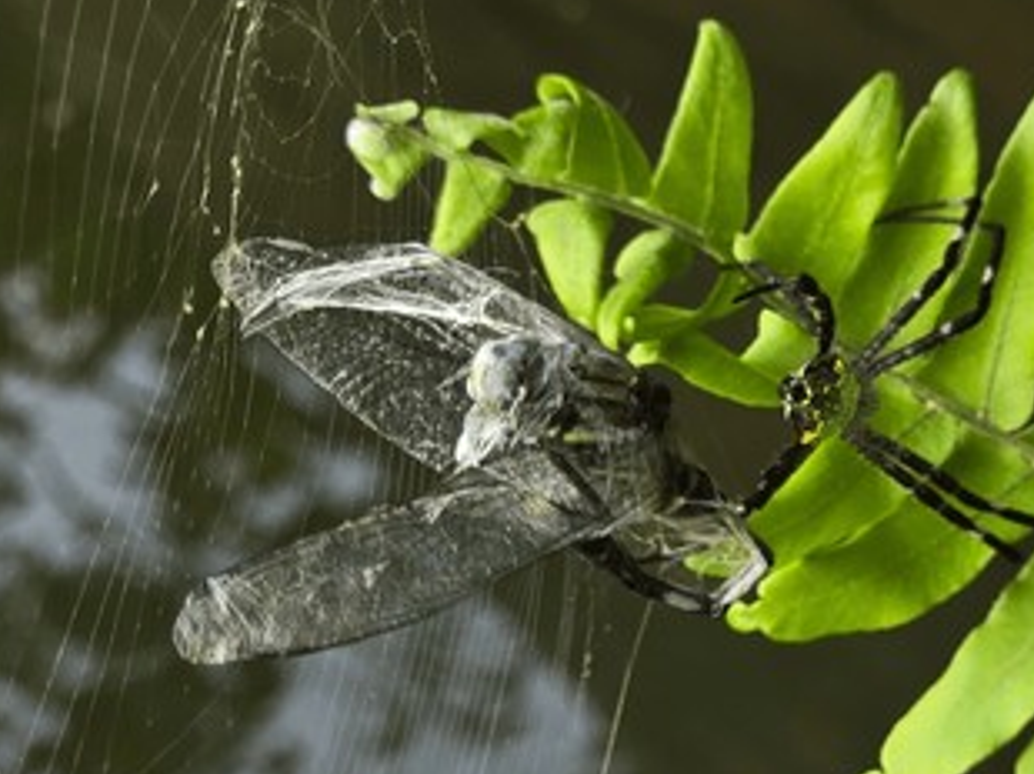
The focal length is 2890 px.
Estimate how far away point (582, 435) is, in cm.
25.0
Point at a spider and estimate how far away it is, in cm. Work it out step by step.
Position in the image: (858, 371)
Opposite edges: (878, 468), (898, 211)
Span in pixels = √((898 - 878)² + (468 - 211)²) = 258 px
Real span ≈ 2.4 cm
Depth = focal length × real span / span in pixels = 2890 × 2.4 / 258 = 26.9 cm
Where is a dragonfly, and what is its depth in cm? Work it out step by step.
Position in the image: (488, 455)
Opposite edges: (241, 328), (742, 515)
Span in pixels = √((742 - 241)² + (515 - 328)²) = 535 px
Real span ≈ 4.6 cm
Depth = focal length × real span / span in pixels = 2890 × 4.6 / 535 = 24.8 cm
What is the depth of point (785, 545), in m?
0.274
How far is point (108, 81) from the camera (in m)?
0.324
